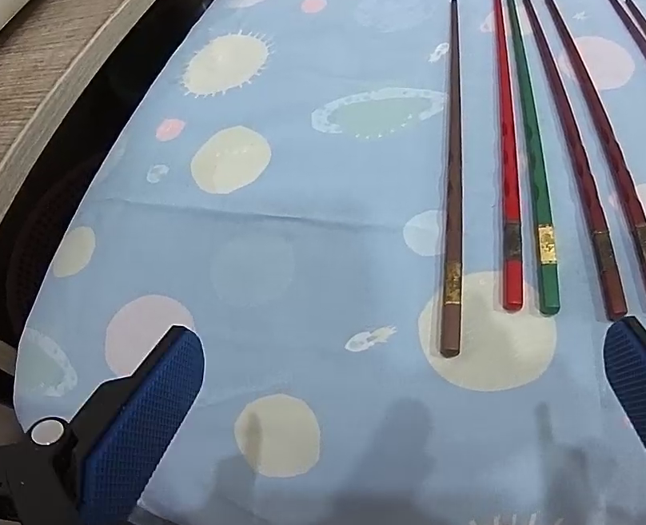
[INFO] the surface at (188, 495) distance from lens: 18 cm
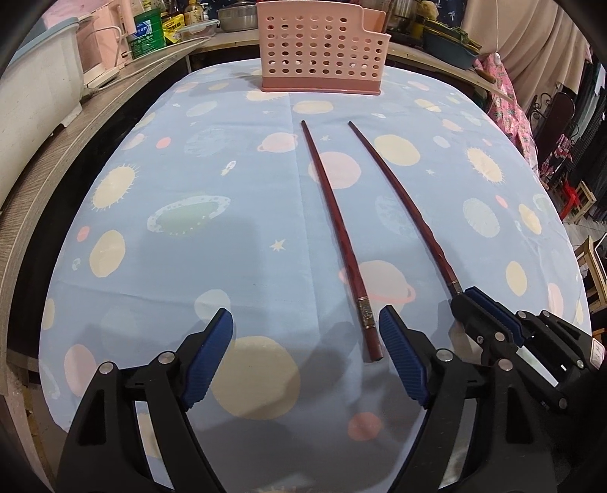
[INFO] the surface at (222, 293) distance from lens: 14 cm
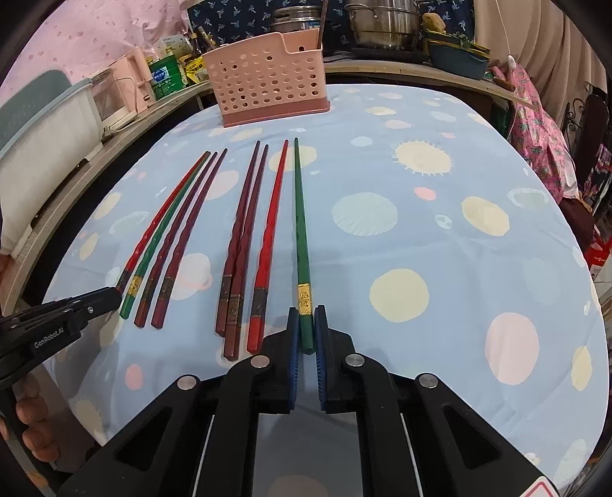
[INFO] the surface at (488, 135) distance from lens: 24 cm
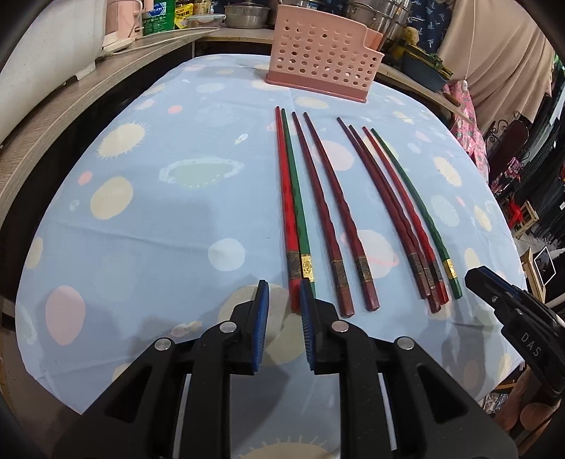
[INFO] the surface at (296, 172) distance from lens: 19 cm
